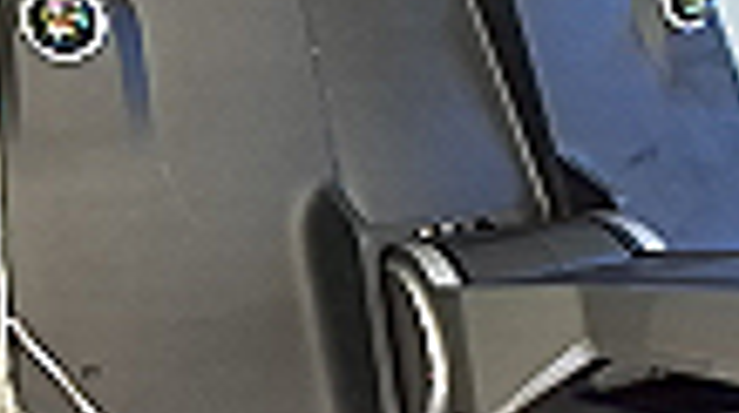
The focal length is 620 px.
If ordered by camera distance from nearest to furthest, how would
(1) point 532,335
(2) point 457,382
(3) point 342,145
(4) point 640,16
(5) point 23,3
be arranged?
(1) point 532,335, (2) point 457,382, (5) point 23,3, (3) point 342,145, (4) point 640,16

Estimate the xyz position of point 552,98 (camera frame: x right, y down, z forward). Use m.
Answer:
(0.154, -0.092, 0.538)

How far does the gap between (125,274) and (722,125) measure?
1.756ft

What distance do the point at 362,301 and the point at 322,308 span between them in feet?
0.10

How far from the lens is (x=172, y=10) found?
1.432 feet

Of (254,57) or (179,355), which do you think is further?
(254,57)

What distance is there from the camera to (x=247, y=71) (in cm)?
44.4

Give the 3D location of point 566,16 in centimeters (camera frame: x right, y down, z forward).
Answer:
(17.3, -16.9, 56.2)

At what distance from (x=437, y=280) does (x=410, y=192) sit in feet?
0.48

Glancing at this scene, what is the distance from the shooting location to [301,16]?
469 millimetres

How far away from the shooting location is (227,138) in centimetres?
42.7

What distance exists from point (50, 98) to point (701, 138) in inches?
21.42

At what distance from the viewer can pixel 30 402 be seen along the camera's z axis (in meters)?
0.38

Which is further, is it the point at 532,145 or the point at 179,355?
the point at 532,145

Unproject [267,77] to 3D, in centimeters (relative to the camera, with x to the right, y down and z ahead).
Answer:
(-7.6, -9.5, 44.8)

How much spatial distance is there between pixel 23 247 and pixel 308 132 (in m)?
0.20

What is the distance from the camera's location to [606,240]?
41.7 cm

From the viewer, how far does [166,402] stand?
1.236 feet

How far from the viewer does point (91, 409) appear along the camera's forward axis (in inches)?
14.32

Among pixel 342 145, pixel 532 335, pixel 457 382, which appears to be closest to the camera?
pixel 532 335

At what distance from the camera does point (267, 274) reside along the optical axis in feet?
1.34

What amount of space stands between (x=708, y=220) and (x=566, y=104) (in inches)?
6.43

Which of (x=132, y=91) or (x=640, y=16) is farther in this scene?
(x=640, y=16)
